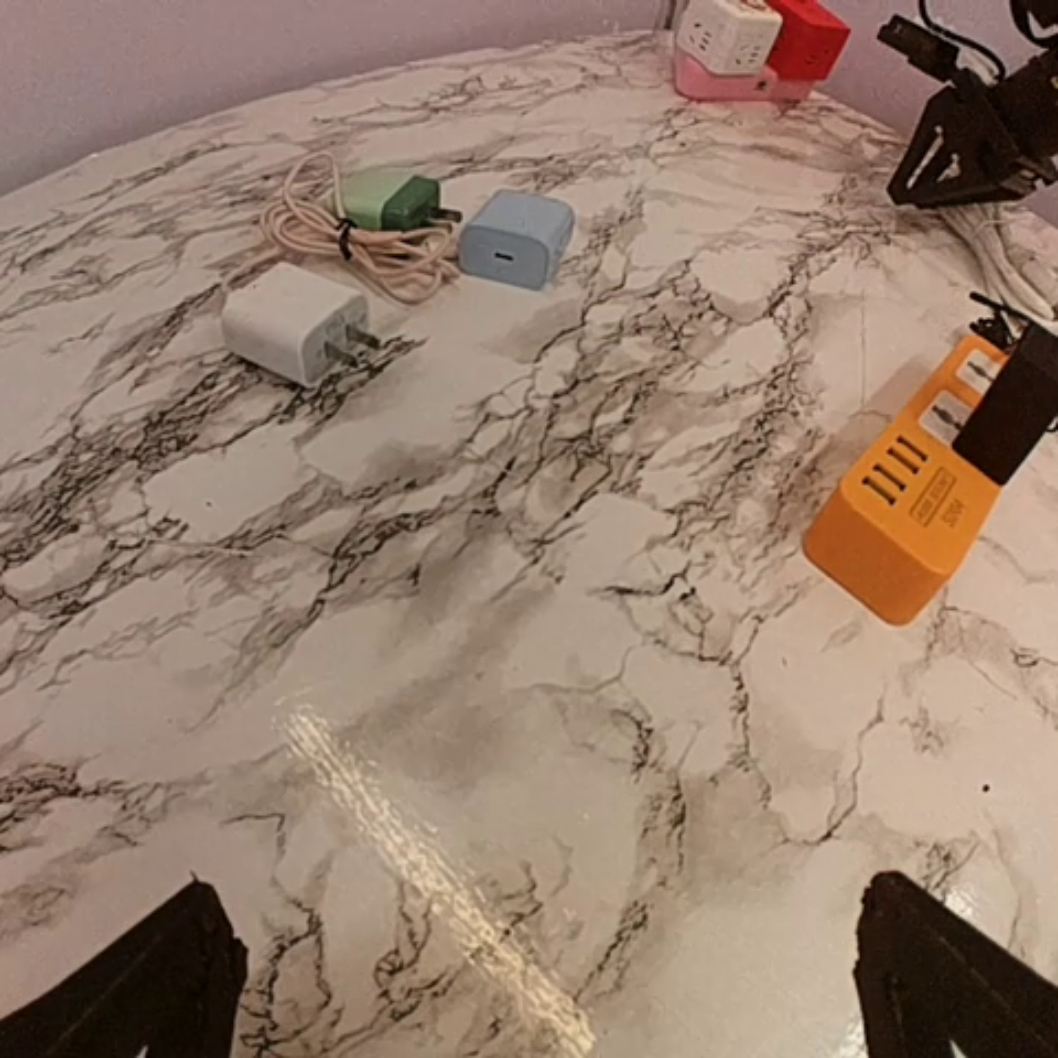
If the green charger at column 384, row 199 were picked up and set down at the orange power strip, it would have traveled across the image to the right.
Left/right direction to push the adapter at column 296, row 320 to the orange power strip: right.
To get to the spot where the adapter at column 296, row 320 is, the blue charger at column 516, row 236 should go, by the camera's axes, 3 inches to the left, 2 inches down and 2 inches back.
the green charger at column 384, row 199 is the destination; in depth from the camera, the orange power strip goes farther
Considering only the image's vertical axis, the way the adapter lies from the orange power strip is up.
